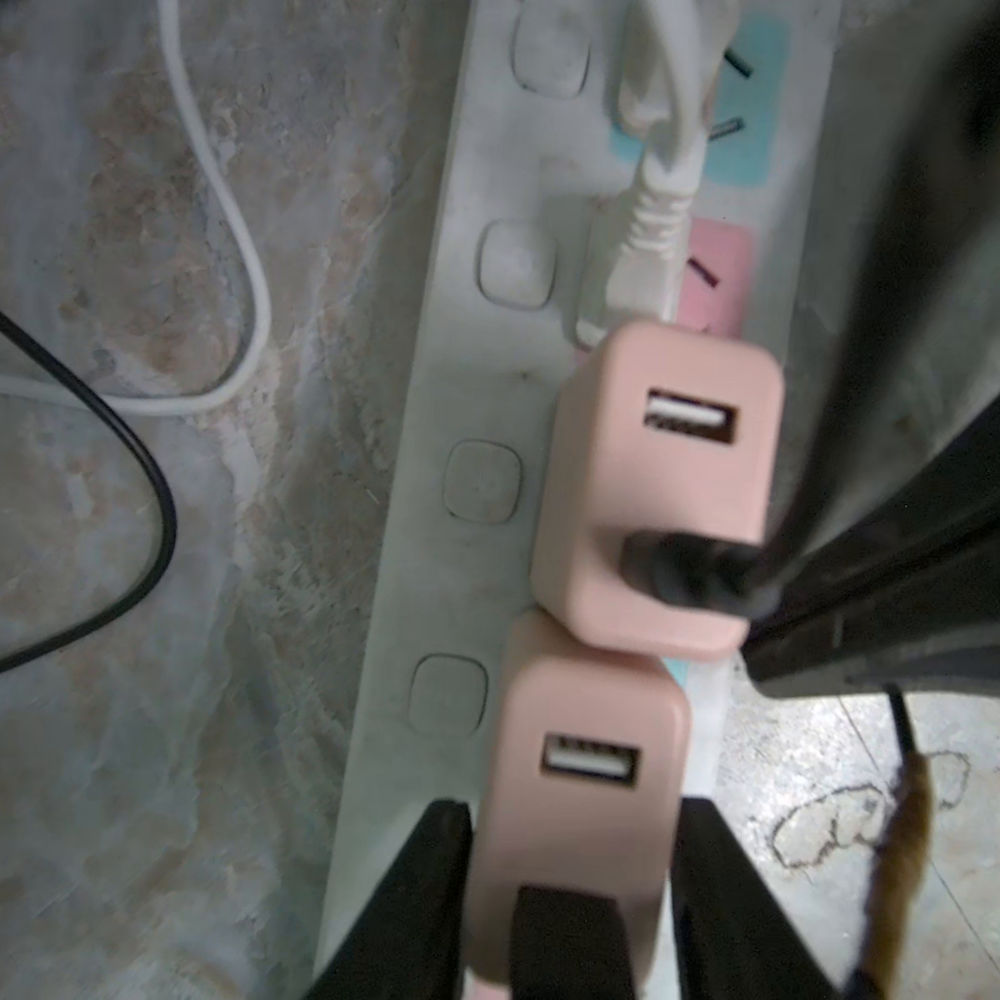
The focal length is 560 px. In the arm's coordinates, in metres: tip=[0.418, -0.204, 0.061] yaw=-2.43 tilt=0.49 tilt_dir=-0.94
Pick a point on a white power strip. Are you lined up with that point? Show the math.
White power strip: pixel (539, 154)
Going straight down, the gripper lands at: (573, 822)
Error right in the picture ≈ -0.005 m
Error up in the picture ≈ 0.118 m
Picture right, in the arm's axes = (cos(yaw), sin(yaw)) = (cos(-2.43), sin(-2.43)) = (-0.757, -0.653)
Picture up, in the arm's axes = (-sin(yaw), cos(yaw)) = (0.653, -0.757)
Move = error right · picture right + error up · picture up = -0.005 · (-0.757, -0.653) + 0.118 · (0.653, -0.757) = (0.081, -0.086) m
Goal = tip + move = (0.418, -0.204) + (0.081, -0.086) = (0.499, -0.290) m
Length of the move = √(0.081² + (-0.086)²) = 0.118 m
Lined up (within 0.02 m)? 0.118 ≥ 0.02, so no
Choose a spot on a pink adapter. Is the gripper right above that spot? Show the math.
Pink adapter: pixel (667, 425)
Going straight down, the gripper lands at: (573, 822)
Error right in the picture ≈ 0.012 m
Error up in the picture ≈ 0.060 m
Picture right, in the arm's axes = (cos(yaw), sin(yaw)) = (cos(-2.43), sin(-2.43)) = (-0.757, -0.653)
Picture up, in the arm's axes = (-sin(yaw), cos(yaw)) = (0.653, -0.757)
Move = error right · picture right + error up · picture up = 0.012 · (-0.757, -0.653) + 0.060 · (0.653, -0.757) = (0.030, -0.053) m
Goal = tip + move = (0.418, -0.204) + (0.030, -0.053) = (0.448, -0.257) m
Length of the move = √(0.030² + (-0.053)²) = 0.061 m
Lined up (within 0.02 m)? 0.061 ≥ 0.02, so no
